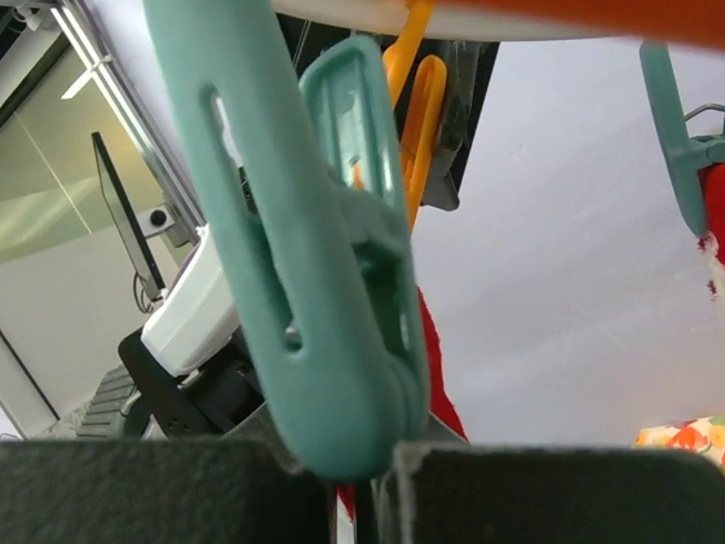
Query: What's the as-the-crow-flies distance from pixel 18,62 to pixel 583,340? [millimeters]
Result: 3276 millimeters.
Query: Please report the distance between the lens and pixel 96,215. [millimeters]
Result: 3170 millimeters.
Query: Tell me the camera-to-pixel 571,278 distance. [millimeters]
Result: 643 millimeters.
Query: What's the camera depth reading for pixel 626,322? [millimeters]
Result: 634 millimeters.
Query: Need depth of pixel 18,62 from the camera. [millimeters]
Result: 2896 millimeters.
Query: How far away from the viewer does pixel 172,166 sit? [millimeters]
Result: 812 millimeters.
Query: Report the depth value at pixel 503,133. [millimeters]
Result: 619 millimeters.
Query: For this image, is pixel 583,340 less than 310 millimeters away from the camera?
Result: No.
